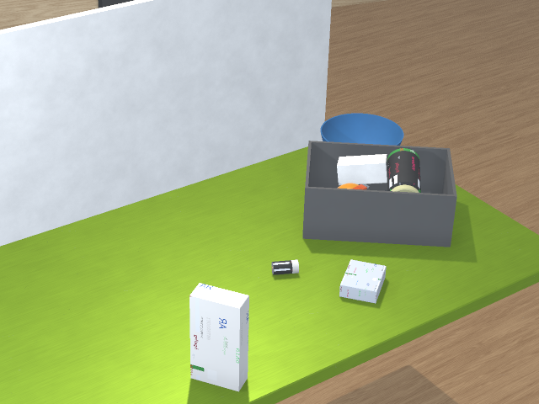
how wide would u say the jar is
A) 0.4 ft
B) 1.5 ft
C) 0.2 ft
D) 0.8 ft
C
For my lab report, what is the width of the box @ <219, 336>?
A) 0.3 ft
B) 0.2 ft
A
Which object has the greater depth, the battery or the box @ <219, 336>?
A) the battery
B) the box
A
